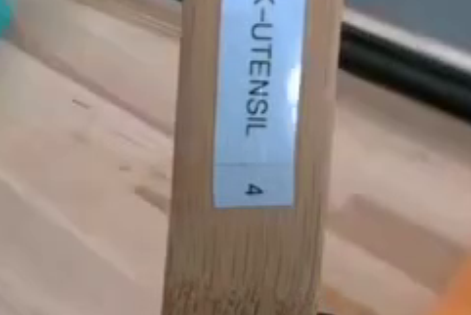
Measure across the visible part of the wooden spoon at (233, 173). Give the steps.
Physical size ≈ 2.3 cm
Edges: (175, 169), (327, 180)
Size in pixels = √((327 − 175)² + (180 − 169)²) = 152 px
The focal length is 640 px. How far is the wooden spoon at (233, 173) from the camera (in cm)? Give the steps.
Depth = focal length × physical size / size in pixels = 640 × 2.3 / 152 = 9.7 cm
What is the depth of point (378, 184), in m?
0.357
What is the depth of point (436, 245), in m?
0.332
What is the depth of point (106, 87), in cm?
45.2
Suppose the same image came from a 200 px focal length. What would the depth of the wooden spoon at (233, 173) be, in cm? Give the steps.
Depth = focal length × physical size / size in pixels = 200 × 2.3 / 152 = 3.0 cm
